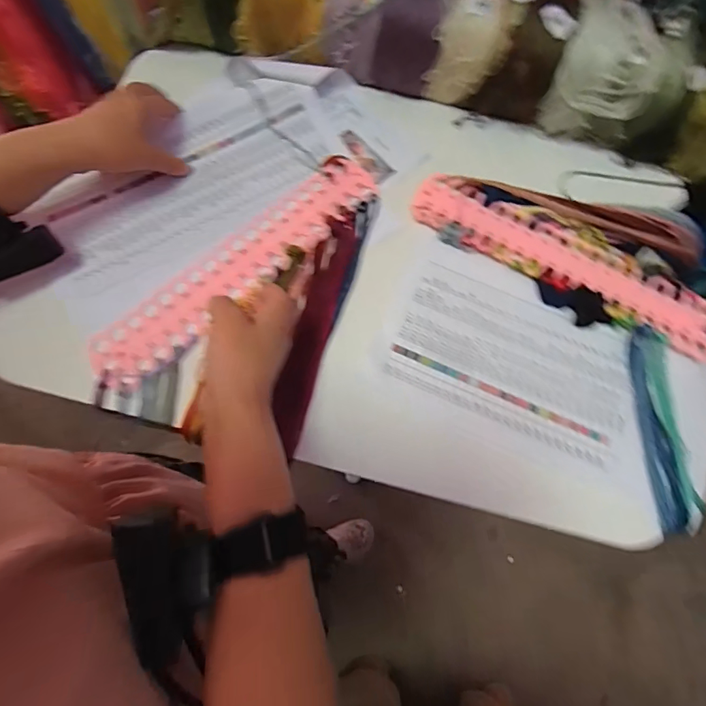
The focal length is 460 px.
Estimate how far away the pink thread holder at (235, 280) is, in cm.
41.7
